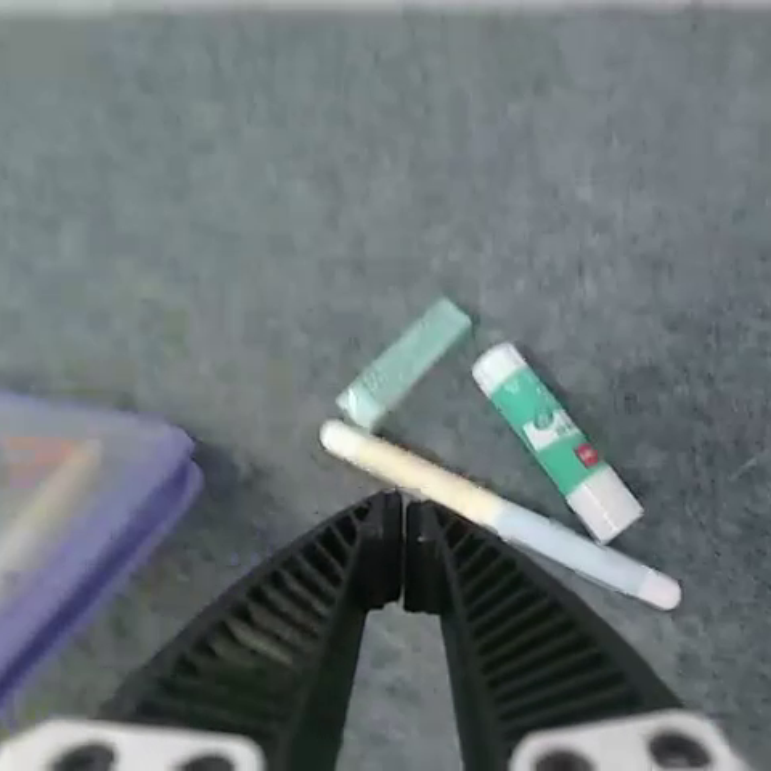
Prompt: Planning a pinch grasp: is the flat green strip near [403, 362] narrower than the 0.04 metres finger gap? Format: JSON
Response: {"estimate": true}

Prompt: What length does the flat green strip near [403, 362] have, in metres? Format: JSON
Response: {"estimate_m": 0.068}

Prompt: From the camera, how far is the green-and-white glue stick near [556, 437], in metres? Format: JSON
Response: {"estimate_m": 0.272}

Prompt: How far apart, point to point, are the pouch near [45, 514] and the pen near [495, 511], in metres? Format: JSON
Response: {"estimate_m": 0.171}

